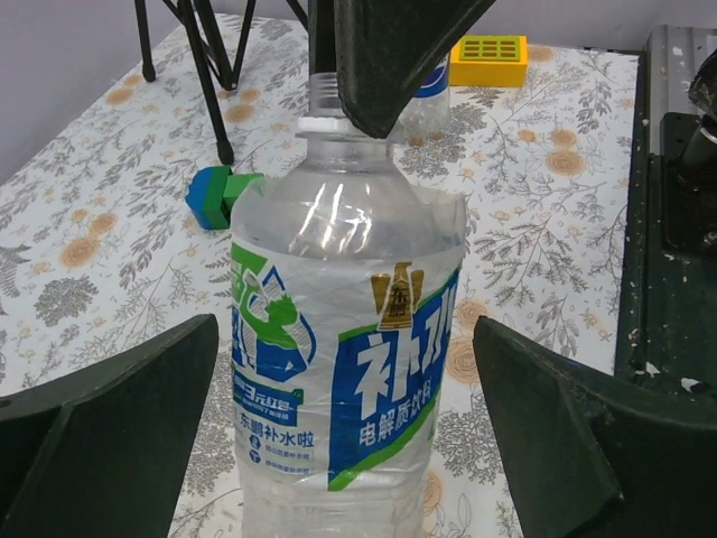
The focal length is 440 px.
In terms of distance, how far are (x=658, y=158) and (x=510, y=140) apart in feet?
0.497

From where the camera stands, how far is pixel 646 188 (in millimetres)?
441

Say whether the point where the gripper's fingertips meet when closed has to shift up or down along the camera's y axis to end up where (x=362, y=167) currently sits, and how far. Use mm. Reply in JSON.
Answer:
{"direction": "up", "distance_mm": 46}

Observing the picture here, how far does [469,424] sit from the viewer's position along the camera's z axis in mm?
328

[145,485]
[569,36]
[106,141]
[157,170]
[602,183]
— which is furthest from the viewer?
[569,36]

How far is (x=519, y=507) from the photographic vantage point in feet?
0.361

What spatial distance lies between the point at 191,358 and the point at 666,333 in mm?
382

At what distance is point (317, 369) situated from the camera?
10.9 cm

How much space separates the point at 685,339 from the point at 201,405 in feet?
1.259

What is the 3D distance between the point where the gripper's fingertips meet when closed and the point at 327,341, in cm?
4.3

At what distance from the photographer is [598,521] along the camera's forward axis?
0.250 feet

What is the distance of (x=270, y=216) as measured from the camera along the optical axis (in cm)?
11.1

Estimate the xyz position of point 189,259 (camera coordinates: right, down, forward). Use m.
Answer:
(-0.162, -0.014, 0.446)

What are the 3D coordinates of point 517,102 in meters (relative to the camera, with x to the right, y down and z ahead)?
(0.206, -0.210, 0.538)

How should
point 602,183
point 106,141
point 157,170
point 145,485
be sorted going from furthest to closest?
point 106,141
point 157,170
point 602,183
point 145,485

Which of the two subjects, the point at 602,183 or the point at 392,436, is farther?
the point at 602,183

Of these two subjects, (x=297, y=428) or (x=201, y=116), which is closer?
(x=297, y=428)

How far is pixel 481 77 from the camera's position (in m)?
0.556

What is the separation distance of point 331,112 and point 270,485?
0.345ft

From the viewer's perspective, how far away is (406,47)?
0.363ft

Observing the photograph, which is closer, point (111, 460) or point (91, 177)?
point (111, 460)

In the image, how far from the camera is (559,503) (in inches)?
3.52

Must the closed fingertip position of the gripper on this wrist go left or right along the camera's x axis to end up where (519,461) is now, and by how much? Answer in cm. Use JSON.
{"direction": "right", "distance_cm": 4.4}

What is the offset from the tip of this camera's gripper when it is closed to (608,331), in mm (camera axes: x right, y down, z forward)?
(215, 30, 209)

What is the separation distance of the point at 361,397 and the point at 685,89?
0.622 meters

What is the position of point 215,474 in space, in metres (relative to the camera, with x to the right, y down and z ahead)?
(-0.100, 0.150, 0.325)

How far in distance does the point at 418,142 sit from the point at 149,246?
32.1 cm
